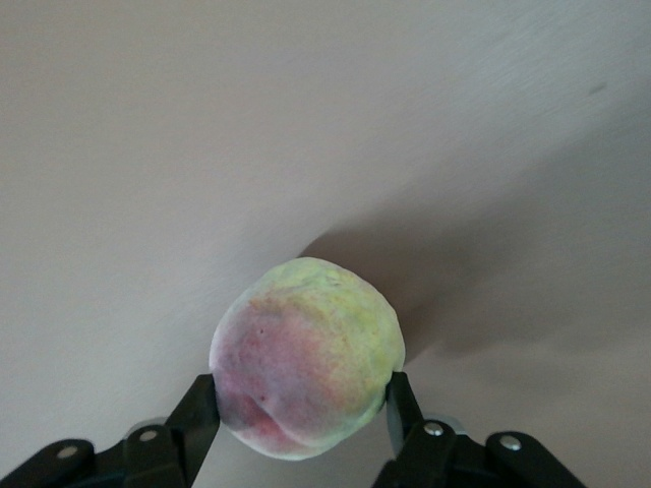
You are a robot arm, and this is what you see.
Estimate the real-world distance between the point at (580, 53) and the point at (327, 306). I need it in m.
approx 0.128 metres
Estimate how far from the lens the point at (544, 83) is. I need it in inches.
5.7 inches.
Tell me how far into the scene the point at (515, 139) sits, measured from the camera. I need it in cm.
Somewhere near 15.1 centimetres.
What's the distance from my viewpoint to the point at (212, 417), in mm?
144 millimetres.
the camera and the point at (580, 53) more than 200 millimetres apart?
No.
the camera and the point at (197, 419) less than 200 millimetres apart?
Yes.
